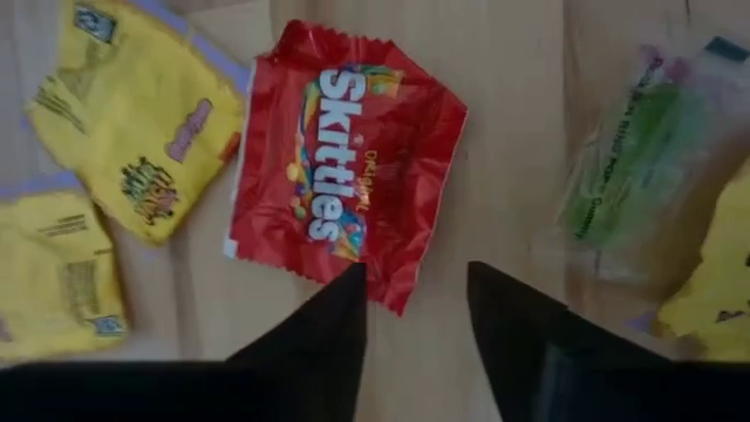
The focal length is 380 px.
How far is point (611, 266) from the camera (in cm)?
11.7
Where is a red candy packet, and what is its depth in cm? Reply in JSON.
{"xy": [340, 164], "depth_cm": 11.8}
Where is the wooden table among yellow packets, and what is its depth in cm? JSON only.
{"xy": [197, 279], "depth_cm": 14.9}
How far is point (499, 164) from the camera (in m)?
0.120
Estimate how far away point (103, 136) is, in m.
0.139
